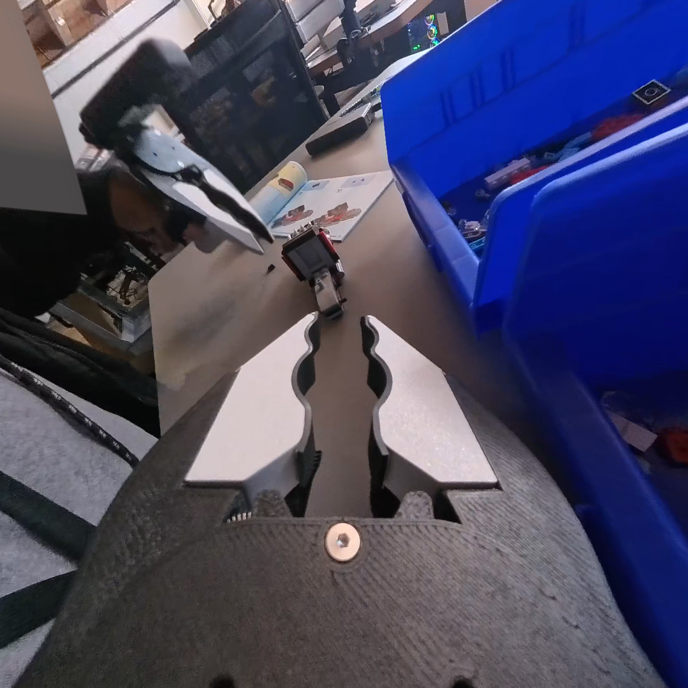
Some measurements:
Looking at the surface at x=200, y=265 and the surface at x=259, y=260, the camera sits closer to the surface at x=259, y=260.
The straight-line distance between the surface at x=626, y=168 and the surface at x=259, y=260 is 39 centimeters.
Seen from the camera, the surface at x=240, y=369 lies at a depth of 9 centimeters.
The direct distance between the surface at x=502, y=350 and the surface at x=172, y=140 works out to 38 centimeters.
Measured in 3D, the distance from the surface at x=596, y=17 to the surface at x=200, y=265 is 54 centimeters.
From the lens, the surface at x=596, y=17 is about 20 centimeters away.
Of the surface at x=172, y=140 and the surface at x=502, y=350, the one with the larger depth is the surface at x=172, y=140.
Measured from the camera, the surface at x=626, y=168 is 7 centimeters away.
